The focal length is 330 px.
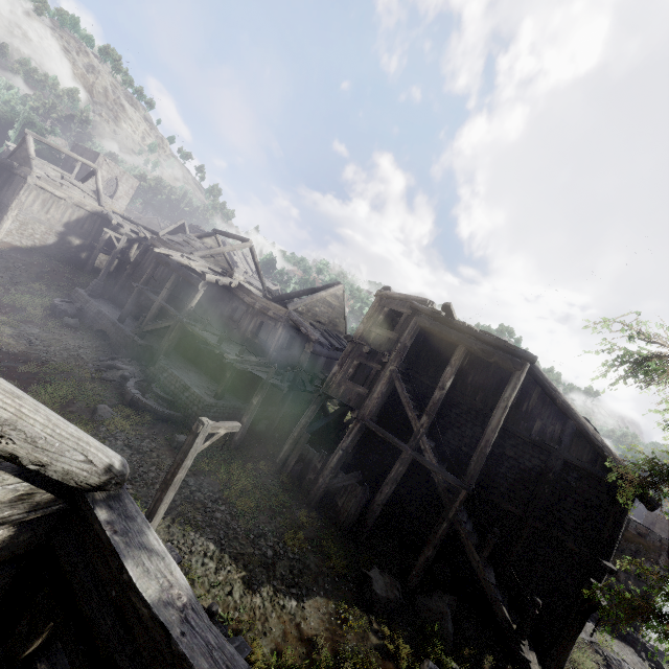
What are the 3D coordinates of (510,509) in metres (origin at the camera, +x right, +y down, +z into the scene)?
(7.11, 7.07, 13.51)

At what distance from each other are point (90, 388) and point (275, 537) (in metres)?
10.8

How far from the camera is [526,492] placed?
13508 millimetres

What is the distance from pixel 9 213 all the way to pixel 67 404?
20.0 meters

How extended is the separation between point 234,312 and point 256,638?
1566 centimetres

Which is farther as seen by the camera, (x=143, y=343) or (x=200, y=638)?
(x=143, y=343)

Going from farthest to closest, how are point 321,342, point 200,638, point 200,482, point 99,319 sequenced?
point 99,319, point 321,342, point 200,482, point 200,638

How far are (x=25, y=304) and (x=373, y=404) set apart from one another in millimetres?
21673

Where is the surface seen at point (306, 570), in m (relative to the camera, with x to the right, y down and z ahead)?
(-0.92, 7.83, 11.12)

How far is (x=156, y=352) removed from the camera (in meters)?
19.8

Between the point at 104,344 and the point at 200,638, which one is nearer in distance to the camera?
the point at 200,638

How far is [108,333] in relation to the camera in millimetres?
20016

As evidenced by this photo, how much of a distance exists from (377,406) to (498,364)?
5.28 metres

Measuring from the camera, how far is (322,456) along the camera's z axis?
14.8m

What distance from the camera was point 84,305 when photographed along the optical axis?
22156 millimetres

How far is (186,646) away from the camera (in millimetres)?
2623

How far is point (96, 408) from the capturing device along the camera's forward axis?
45.0 ft

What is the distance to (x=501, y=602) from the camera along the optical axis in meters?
11.1

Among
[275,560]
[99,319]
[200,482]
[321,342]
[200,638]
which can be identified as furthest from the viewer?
[99,319]

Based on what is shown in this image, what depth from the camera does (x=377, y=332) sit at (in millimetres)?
15352

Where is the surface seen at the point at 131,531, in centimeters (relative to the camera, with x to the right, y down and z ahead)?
(-195, 189, 321)

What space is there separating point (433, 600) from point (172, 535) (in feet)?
30.4
